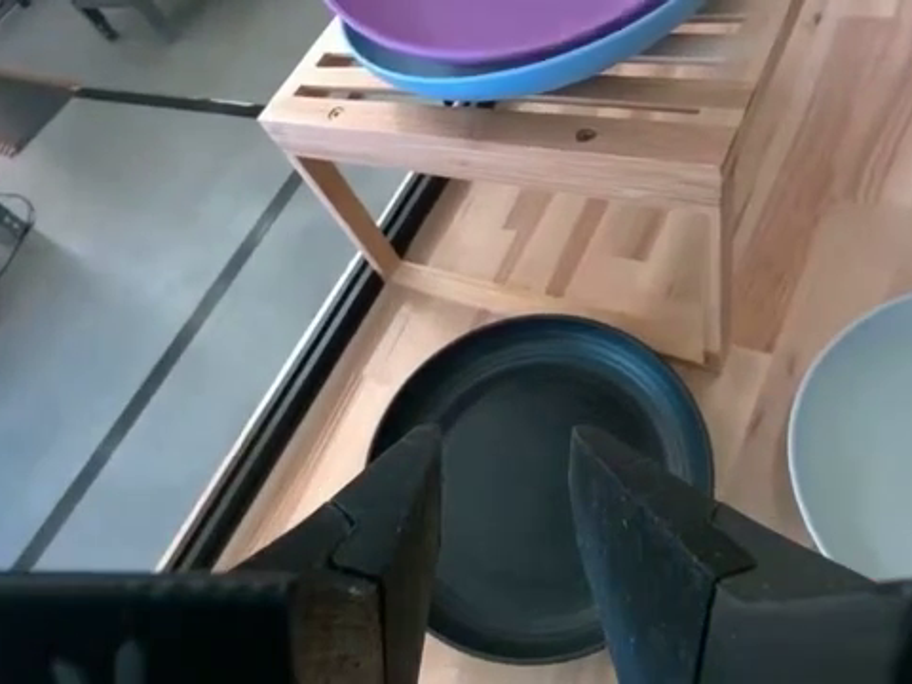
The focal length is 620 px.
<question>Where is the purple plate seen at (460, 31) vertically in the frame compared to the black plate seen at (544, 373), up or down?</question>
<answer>up</answer>
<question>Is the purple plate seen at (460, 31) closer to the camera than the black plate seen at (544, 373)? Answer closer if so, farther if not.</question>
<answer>closer</answer>
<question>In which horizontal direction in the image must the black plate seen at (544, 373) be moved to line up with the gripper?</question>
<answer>left</answer>
